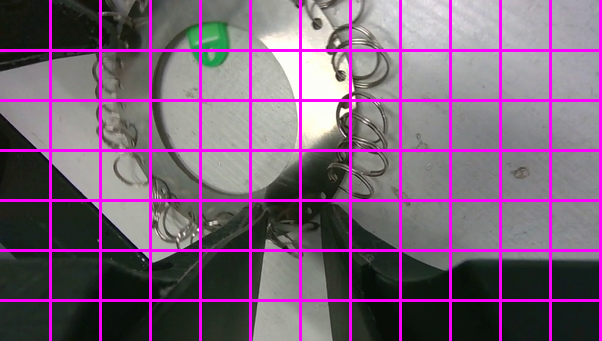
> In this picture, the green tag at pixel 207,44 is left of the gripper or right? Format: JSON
{"estimate": "left"}
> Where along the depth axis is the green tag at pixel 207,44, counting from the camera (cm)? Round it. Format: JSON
{"estimate_cm": 15}
